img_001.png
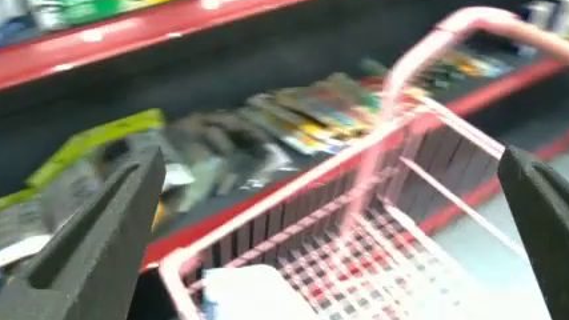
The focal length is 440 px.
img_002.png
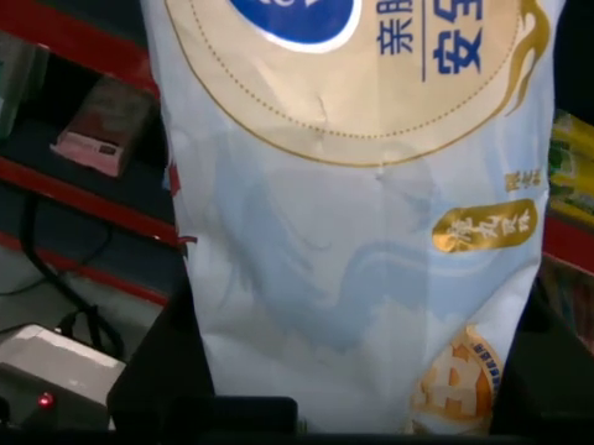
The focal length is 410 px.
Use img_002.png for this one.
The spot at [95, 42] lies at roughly 15 inches from the camera.
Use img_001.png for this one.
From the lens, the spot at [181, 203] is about 33 inches away.
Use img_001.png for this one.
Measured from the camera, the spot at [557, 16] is 48 inches away.
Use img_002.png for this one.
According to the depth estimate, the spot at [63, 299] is 45 inches from the camera.
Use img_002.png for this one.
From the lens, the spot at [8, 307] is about 45 inches away.
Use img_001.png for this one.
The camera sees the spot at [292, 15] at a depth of 42 inches.
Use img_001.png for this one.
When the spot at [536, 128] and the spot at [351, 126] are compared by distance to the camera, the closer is the spot at [351, 126].
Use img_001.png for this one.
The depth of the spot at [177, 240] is 33 inches.
